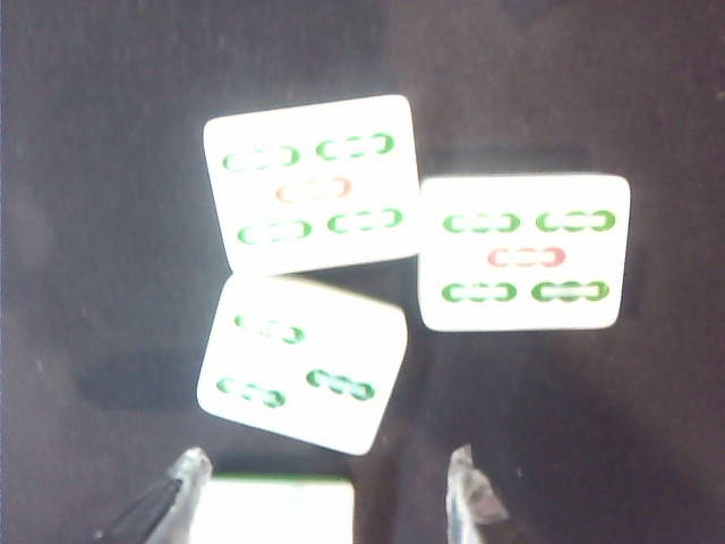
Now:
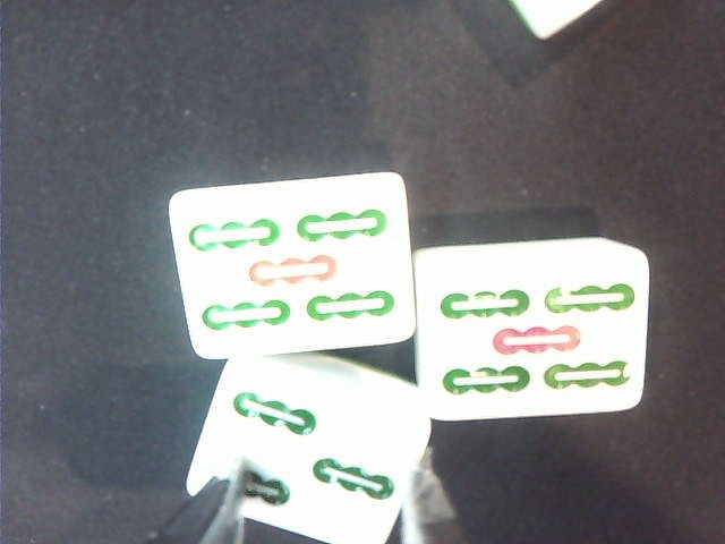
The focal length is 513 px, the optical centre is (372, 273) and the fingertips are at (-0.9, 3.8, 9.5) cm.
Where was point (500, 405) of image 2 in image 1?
[490, 315]
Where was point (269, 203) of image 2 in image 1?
[291, 128]
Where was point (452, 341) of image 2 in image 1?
[452, 256]
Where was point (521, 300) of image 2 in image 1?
[514, 221]
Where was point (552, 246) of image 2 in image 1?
[546, 175]
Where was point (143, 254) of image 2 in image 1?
[179, 174]
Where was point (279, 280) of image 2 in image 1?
[302, 199]
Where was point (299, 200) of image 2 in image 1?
[318, 124]
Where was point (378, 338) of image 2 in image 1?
[388, 252]
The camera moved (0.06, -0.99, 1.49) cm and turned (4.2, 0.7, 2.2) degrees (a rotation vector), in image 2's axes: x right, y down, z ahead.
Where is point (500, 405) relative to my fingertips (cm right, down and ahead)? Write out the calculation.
Same point in image 1: (490, 315)
Lens distortion: small
Corrected for the turn = (490, 315) rotated by (-4.2, -0.7, -2.2) degrees = (487, 348)
Parallax in y = 348 - 405 = -57 px
Pixels from centre = 348 - 273 = 75 px
Depth = (focal length * move down - pixels from centre * move ahead) / parallax = (513 * (-0.99) - 75 * 1.49) / (-57) = (-507.87 - 111.75) / (-57) = -619.62 / (-57) = 10.9 cm
Right of the camera = (x - centre x) * depth / focal length = (500 - 372) * 10.9 / 513 = 2.7 cm
Down from the camera = (y - centre y) * depth / focal length = (405 - 273) * 10.9 / 513 = 2.8 cm
From the fingertips = (right, down, depth) - fingertips = (2.7, 2.8, 10.9) - (-0.9, 3.8, 9.5) = (3.6, -1.0, 1.4) cm
Would closing now pinch that exact spot? no
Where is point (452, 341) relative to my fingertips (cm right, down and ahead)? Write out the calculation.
Same point in image 1: (452, 256)
Lens distortion: small
Corrected for the turn = (452, 256) rotated by (-4.2, -0.7, -2.2) degrees = (446, 291)
Parallax in y = 291 - 341 = -50 px
Pixels from centre = 291 - 273 = 18 px
Depth = (focal length * move down - pixels from centre * move ahead) / parallax = (513 * (-0.99) - 18 * 1.49) / (-50) = (-507.87 - 26.82) / (-50) = -534.69 / (-50) = 10.7 cm
Right of the camera = (x - centre x) * depth / focal length = (452 - 372) * 10.7 / 513 = 1.7 cm
Down from the camera = (y - centre y) * depth / focal length = (341 - 273) * 10.7 / 513 = 1.4 cm
From the fingertips = (right, down, depth) - fingertips = (1.7, 1.4, 10.7) - (-0.9, 3.8, 9.5) = (2.6, -2.4, 1.2) cm
Would closing now pinch that exact spot? no
